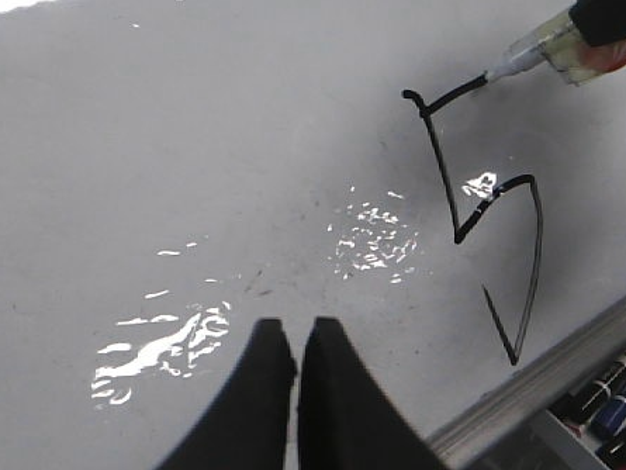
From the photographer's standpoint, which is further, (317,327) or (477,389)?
(477,389)

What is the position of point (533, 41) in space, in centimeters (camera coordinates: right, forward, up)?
(10.4, 32.3, 9.1)

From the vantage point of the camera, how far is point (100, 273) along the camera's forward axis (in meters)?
0.24

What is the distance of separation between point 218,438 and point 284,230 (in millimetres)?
205

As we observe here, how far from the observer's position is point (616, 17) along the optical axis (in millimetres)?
285

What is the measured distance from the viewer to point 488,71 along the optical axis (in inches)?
13.90

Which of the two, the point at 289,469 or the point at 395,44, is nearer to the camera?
the point at 289,469

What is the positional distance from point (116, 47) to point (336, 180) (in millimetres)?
106

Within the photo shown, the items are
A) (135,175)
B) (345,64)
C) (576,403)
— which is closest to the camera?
(135,175)

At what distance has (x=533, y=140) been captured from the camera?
0.36 m

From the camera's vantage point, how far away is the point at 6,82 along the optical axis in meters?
0.23

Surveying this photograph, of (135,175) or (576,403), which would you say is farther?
(576,403)

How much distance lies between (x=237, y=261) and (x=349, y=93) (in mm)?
94

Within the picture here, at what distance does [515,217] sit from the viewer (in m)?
0.35

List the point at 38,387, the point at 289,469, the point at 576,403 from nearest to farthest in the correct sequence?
the point at 289,469, the point at 38,387, the point at 576,403

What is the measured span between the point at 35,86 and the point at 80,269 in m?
0.07

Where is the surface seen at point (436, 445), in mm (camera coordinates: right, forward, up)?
(52, 304, -88)

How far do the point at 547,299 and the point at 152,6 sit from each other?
23.2 centimetres

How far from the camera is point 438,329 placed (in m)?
0.31

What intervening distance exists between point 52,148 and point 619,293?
29.5 centimetres

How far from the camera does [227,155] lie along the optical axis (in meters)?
0.27

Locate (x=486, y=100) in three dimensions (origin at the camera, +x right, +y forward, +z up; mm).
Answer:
(88, 349, 68)

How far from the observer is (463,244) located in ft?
1.08
